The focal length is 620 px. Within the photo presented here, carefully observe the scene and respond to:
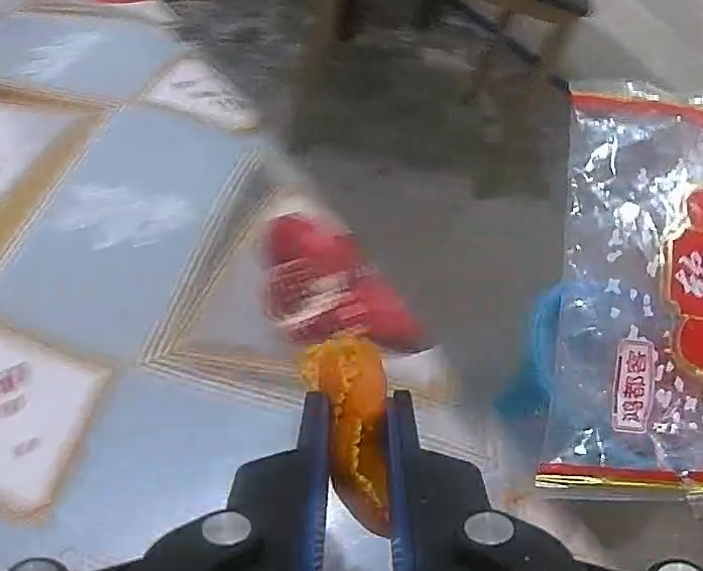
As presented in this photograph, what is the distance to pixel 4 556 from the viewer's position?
159 millimetres

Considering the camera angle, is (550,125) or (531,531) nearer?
(531,531)

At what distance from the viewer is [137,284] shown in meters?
0.234

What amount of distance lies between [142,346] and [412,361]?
0.102 m

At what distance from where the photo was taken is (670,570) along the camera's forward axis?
6.9 centimetres

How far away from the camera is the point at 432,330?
0.871 m

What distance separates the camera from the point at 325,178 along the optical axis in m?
1.028

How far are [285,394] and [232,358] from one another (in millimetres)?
24

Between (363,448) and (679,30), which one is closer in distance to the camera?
(363,448)

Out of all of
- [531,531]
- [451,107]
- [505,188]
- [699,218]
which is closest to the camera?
[531,531]

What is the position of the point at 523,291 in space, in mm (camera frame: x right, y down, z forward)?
(275, 10, 966)

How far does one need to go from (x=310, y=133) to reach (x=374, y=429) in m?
1.027

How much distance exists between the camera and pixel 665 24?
1.180 meters

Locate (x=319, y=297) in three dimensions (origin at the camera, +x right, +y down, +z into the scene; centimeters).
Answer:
(-1.3, 0.5, 24.6)

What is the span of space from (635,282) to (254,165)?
18.2 centimetres

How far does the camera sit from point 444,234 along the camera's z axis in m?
1.008

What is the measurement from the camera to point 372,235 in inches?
38.05

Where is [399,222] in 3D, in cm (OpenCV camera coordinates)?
(7.8, -10.2, 99.9)

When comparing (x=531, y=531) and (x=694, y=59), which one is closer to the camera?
(x=531, y=531)

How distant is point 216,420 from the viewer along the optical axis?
8.09 inches

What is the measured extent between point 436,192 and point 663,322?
911mm

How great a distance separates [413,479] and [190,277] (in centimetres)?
16.6

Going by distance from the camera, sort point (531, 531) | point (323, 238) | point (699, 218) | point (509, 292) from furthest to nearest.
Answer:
point (509, 292), point (323, 238), point (699, 218), point (531, 531)
